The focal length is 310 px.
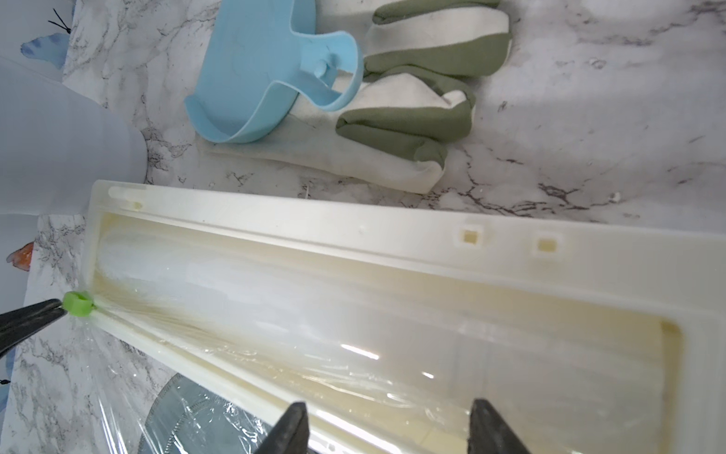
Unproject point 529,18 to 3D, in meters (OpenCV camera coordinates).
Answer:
(0.089, -0.103, 0.166)

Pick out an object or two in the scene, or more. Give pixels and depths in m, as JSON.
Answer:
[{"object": "white flower pot", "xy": [39, 140], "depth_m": 0.271}, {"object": "light blue dish", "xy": [271, 63], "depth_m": 0.248}]

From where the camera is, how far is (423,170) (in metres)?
0.18

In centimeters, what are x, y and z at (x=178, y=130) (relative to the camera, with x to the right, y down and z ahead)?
(-18.2, -8.8, 32.7)

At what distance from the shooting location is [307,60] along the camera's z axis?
20.3cm

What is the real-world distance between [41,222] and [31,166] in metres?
0.30

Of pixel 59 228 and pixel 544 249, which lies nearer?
pixel 544 249

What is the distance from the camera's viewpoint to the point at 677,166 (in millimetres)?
128

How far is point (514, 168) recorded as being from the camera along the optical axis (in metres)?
0.16

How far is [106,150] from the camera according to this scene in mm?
314

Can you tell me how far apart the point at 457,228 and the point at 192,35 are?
0.36m

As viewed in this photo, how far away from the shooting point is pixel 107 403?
0.35m

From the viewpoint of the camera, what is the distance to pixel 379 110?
0.20 metres

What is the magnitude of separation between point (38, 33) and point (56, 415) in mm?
517

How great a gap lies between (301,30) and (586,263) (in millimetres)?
205

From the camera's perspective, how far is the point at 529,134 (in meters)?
0.16

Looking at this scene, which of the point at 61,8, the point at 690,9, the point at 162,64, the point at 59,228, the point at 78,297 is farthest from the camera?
the point at 61,8

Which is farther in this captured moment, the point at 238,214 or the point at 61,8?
the point at 61,8
